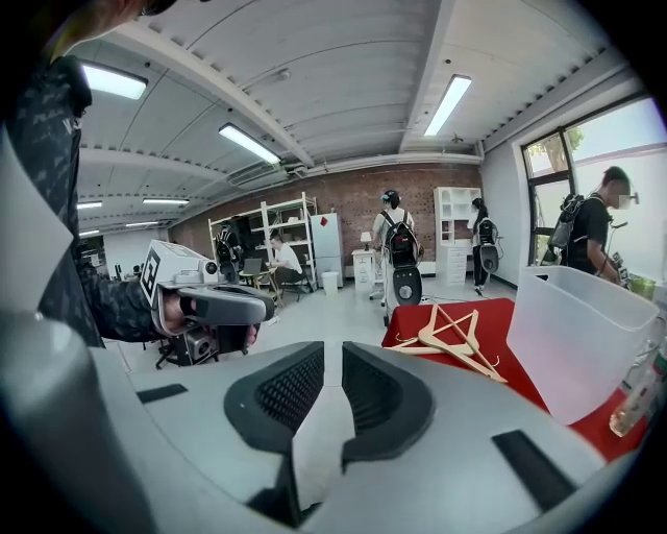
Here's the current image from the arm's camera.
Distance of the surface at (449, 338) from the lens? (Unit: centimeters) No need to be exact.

About 43 cm from the camera.

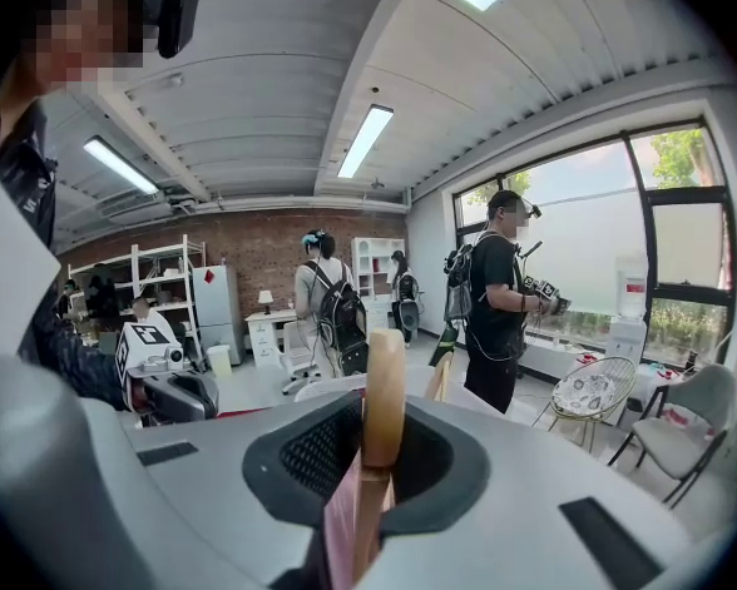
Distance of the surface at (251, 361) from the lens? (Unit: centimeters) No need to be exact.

About 278 cm from the camera.

